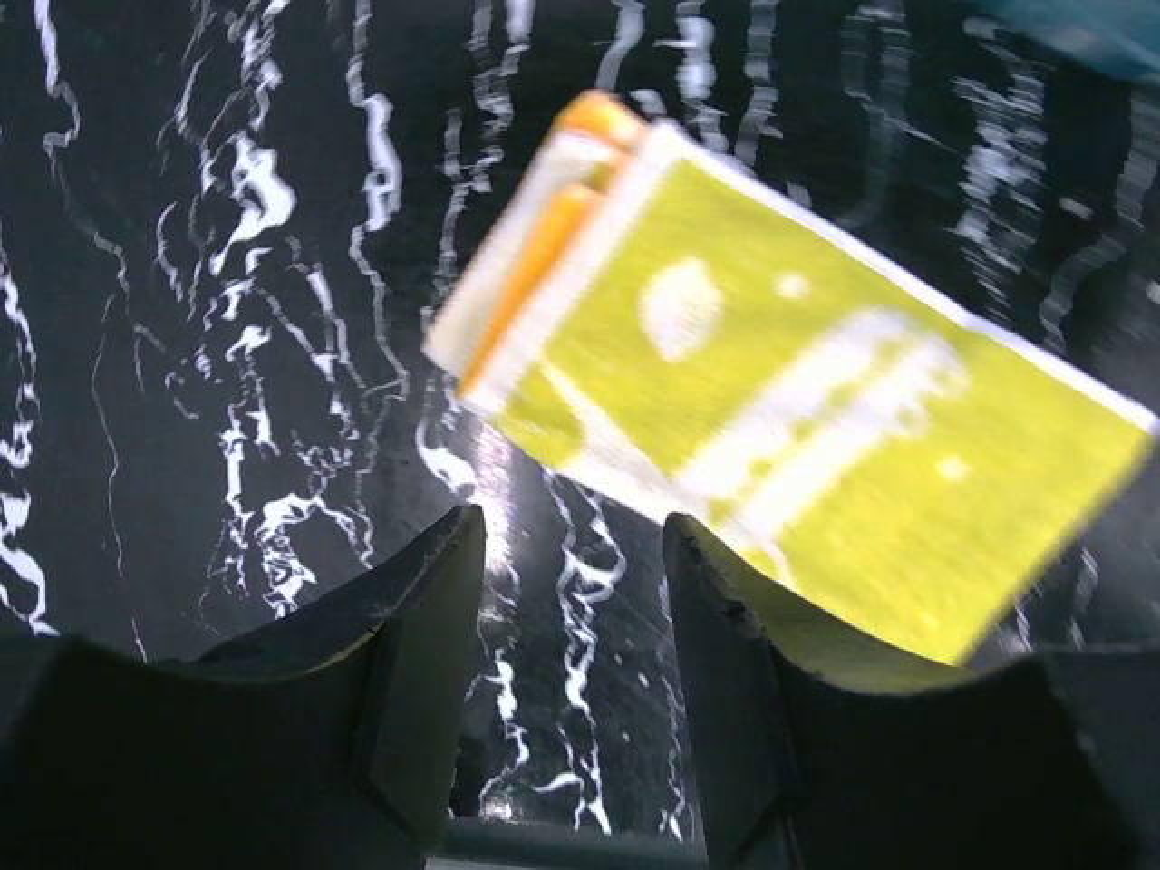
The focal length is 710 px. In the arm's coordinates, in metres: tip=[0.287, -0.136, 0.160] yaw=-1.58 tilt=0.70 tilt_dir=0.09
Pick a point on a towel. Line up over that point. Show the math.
Towel: at (682, 339)
Going straight down, the gripper lands at: (606, 435)
Offset right in the picture ≈ 0.029 m
Offset up in the picture ≈ 0.037 m
Picture right, in the arm's axes = (cos(yaw), sin(yaw)) = (cos(-1.58), sin(-1.58)) = (-0.009, -1.000)
Picture up, in the arm's axes = (-sin(yaw), cos(yaw)) = (1.000, -0.009)
Move = offset right × picture right + offset up × picture up = 0.029 × (-0.009, -1.000) + 0.037 × (1.000, -0.009) = (0.037, -0.029) m
Goal = tip + move = (0.287, -0.136) + (0.037, -0.029) = (0.324, -0.165) m
Length of the move = √(0.037² + (-0.029)²) = 0.047 m
Lined up before moving (within 0.02 m)? 0.047 ≥ 0.02, so no
